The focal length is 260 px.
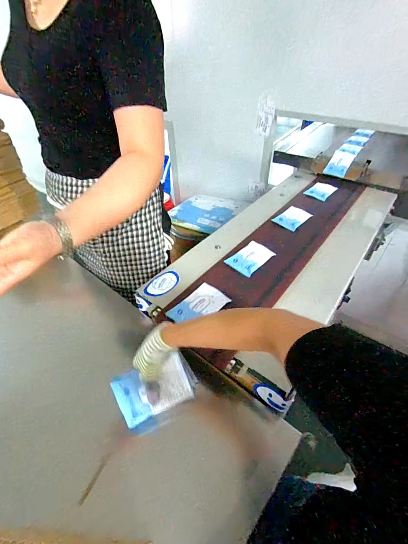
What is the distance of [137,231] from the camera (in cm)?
73.0

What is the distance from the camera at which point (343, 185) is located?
135.1cm

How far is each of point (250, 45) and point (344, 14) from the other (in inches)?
19.69

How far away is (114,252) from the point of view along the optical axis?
0.757 m

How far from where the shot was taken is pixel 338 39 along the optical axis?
1067 millimetres

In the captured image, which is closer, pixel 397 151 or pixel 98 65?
pixel 98 65

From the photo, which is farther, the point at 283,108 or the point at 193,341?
the point at 283,108

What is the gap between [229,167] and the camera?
69.51 inches

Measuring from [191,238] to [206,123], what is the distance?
82.5 centimetres

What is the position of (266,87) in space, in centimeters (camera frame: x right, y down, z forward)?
(32.4, -96.0, 138.0)

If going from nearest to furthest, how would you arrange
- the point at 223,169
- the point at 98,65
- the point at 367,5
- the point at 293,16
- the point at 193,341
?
the point at 193,341
the point at 98,65
the point at 367,5
the point at 293,16
the point at 223,169

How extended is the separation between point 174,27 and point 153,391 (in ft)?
6.639

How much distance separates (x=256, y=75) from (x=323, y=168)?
23.95 inches

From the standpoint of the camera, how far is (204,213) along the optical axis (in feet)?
5.086

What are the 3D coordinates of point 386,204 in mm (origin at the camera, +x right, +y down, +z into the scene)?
(970, -359, 1404)

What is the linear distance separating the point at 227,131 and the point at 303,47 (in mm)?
568

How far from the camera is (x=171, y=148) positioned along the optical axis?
198.0 cm

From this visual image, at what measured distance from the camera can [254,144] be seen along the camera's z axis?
1555 millimetres

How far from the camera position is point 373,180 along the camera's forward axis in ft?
4.718

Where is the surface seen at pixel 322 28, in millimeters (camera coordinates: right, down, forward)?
(501, -1029, 1120)

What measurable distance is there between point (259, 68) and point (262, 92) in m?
0.115

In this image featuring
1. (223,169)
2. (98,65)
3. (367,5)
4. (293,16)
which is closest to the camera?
(98,65)
